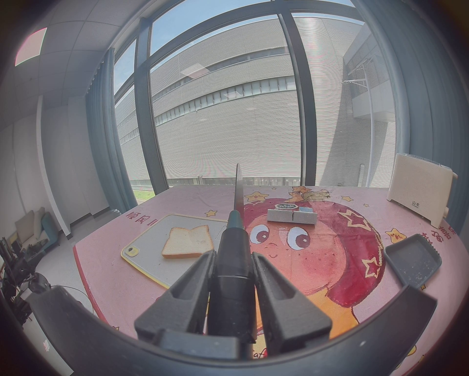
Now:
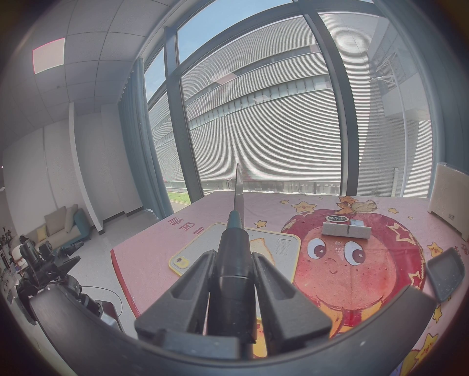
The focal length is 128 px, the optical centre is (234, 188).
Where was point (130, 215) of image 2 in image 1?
[97, 216]
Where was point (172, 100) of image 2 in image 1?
[138, 94]
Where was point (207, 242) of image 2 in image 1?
[159, 233]
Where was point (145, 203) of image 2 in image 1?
[111, 203]
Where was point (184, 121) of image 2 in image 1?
[150, 116]
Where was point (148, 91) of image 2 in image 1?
[116, 83]
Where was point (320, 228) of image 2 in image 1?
[266, 215]
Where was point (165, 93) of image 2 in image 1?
[132, 86]
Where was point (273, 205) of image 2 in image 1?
[227, 196]
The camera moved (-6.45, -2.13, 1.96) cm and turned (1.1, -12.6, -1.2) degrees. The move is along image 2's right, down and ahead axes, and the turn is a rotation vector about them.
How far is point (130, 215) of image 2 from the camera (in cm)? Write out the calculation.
Same point in image 1: (97, 216)
Lens distortion: too large to triangulate
Depth by eye ≈ 255.4 cm
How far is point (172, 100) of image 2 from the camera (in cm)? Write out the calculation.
Same point in image 1: (138, 94)
Lens distortion: too large to triangulate
Depth by eye ≈ 114.1 cm
